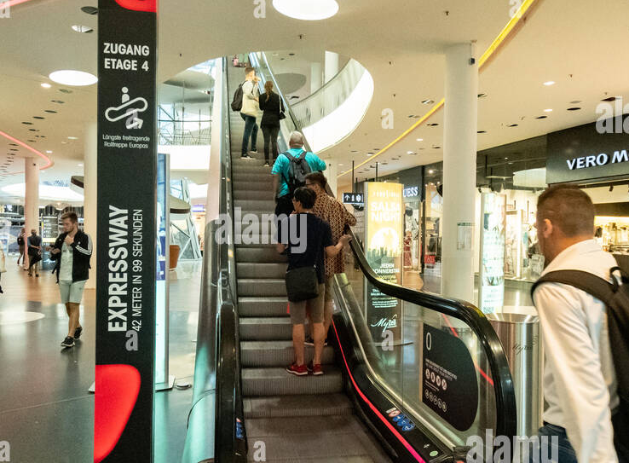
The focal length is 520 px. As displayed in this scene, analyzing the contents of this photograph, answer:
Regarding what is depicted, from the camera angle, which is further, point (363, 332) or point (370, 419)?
point (363, 332)

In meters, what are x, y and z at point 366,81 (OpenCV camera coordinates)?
(1.13, -3.40, 12.38)

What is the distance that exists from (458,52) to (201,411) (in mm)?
7141

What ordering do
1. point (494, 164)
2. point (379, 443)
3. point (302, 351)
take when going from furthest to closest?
point (494, 164) → point (302, 351) → point (379, 443)

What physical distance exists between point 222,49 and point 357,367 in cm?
597

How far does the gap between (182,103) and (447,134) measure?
1851 centimetres

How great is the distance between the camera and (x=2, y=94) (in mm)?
11089

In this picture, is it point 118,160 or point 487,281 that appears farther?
point 487,281

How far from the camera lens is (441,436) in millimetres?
3489

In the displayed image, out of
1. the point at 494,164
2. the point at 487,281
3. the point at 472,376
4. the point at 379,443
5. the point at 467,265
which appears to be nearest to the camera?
the point at 472,376

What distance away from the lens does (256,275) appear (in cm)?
609

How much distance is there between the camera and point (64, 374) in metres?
5.39

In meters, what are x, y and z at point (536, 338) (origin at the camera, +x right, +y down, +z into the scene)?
(1.69, 0.84, 4.16)

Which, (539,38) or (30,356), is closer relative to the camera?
(30,356)

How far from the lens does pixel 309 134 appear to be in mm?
18643

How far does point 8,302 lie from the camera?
1092 centimetres

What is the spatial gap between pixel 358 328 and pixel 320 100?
1427 cm

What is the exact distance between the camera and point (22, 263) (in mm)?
22449

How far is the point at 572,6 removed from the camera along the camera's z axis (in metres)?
7.31

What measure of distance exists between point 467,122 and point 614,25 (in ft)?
7.38

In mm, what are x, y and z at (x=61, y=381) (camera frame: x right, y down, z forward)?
(-2678, 1587, 5129)

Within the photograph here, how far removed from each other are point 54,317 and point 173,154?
14062mm

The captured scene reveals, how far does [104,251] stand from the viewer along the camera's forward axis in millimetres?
2450
